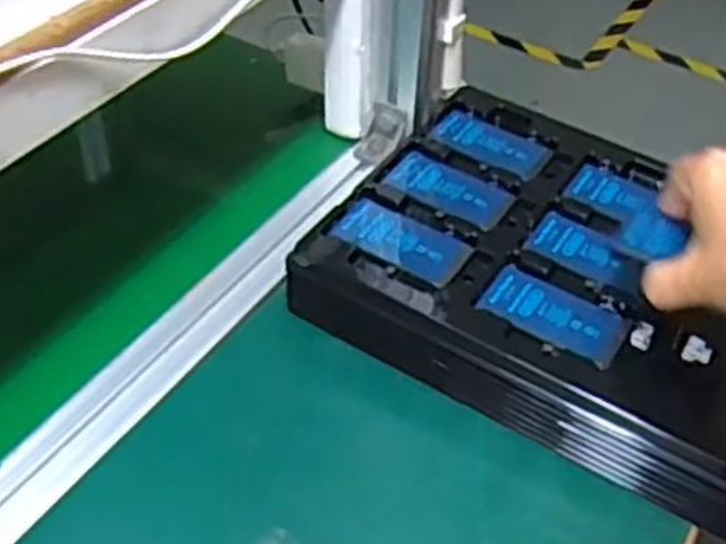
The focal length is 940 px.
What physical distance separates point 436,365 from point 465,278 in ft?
0.187

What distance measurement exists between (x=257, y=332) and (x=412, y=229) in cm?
12.0

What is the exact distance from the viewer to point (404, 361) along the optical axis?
57.9 cm

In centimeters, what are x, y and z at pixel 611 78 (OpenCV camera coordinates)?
(58.8, -45.8, 218.3)

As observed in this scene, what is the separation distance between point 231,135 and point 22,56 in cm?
64.7

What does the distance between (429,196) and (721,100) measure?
5.716ft

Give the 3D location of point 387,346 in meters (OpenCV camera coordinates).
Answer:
(0.016, 0.046, 0.583)

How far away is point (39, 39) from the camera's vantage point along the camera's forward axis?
0.428 m

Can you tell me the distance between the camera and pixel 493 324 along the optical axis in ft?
1.826

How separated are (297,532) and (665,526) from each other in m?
0.200

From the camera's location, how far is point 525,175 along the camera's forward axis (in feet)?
2.152

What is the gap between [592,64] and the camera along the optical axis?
2.194 metres

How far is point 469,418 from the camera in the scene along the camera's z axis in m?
0.559

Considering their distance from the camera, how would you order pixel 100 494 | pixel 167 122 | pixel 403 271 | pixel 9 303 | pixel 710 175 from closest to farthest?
pixel 710 175 → pixel 100 494 → pixel 403 271 → pixel 9 303 → pixel 167 122

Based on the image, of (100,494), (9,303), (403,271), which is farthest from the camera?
(9,303)

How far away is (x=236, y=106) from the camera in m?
1.072

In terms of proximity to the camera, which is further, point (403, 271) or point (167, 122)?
point (167, 122)

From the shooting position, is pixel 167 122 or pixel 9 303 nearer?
pixel 9 303

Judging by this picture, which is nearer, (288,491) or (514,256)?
(288,491)

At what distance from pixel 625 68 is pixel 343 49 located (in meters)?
1.655

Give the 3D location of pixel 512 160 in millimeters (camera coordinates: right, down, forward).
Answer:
(107, -80, 662)

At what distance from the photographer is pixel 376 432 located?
552 mm

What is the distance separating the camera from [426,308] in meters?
0.567
